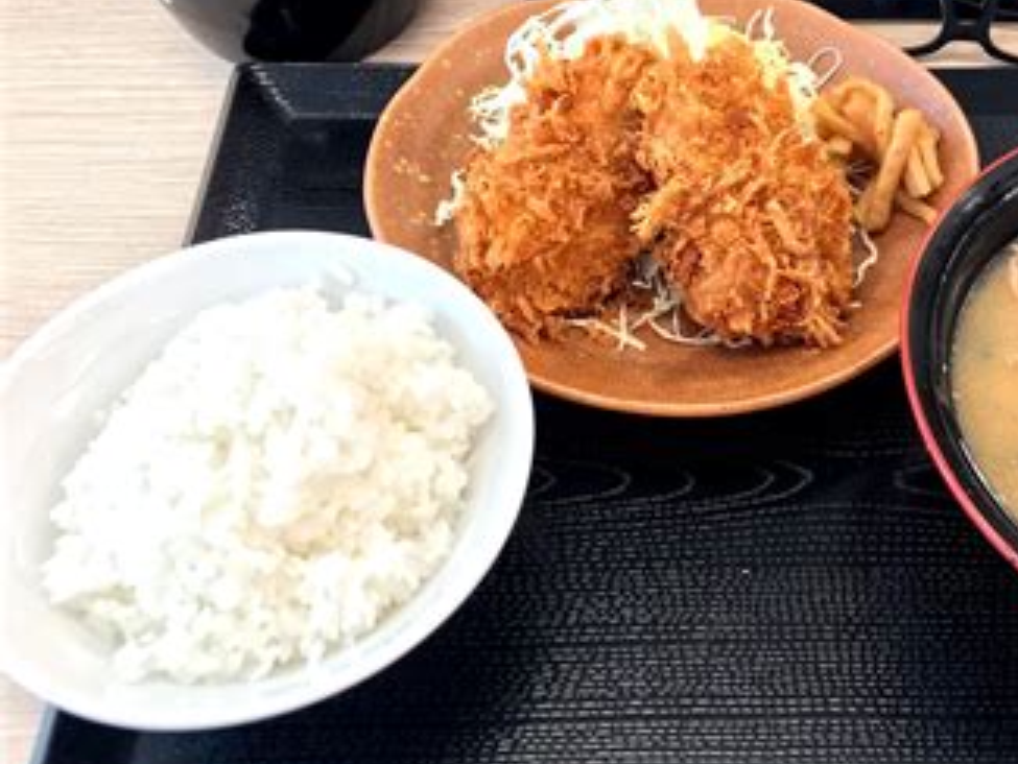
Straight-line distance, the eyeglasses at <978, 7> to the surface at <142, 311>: 37.7cm.
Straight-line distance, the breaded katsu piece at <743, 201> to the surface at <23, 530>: 26.1cm.
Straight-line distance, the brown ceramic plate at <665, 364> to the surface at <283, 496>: 15.2cm.
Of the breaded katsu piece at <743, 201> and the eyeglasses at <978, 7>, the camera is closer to the breaded katsu piece.
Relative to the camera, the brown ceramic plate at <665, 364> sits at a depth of 66.2cm.
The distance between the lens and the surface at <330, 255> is 63.1cm.
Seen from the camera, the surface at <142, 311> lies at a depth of 61.6cm.
